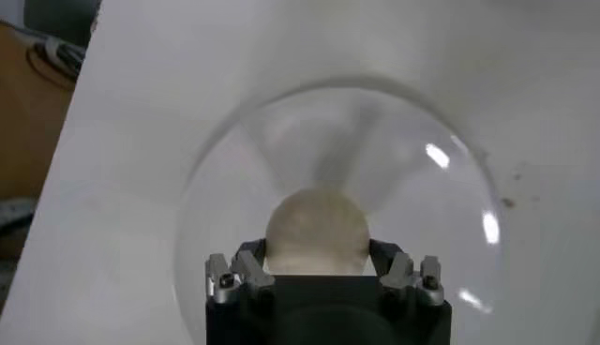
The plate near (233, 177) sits 29 cm from the camera.
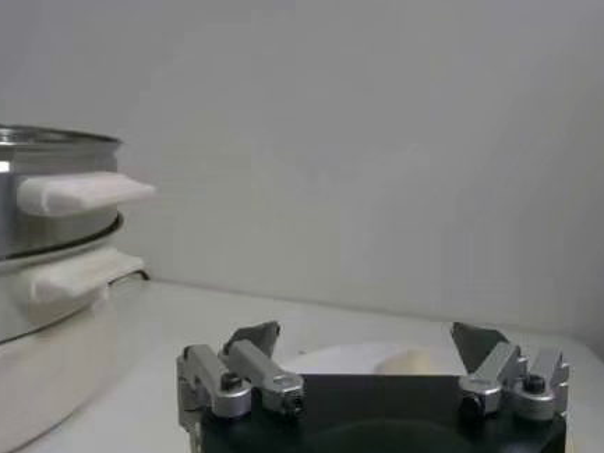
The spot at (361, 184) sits 62 cm from the camera.
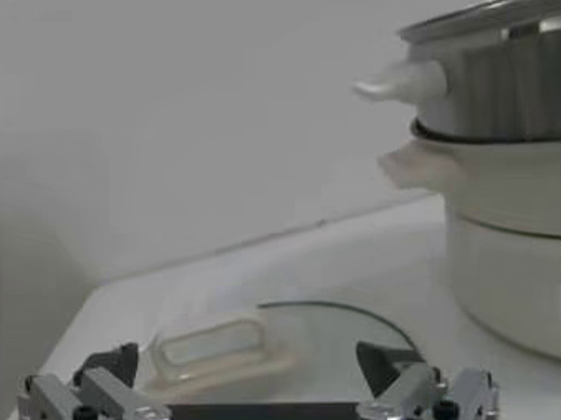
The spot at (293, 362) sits 41 cm from the camera.
